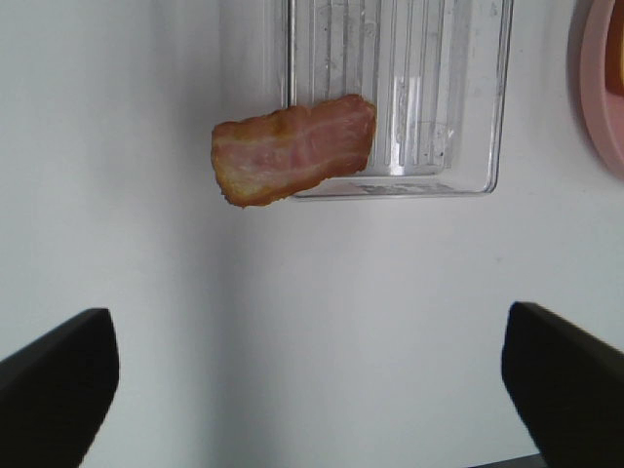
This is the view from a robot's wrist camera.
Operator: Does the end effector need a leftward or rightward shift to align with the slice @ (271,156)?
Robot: Left
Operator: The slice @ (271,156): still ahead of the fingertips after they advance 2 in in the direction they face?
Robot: Yes
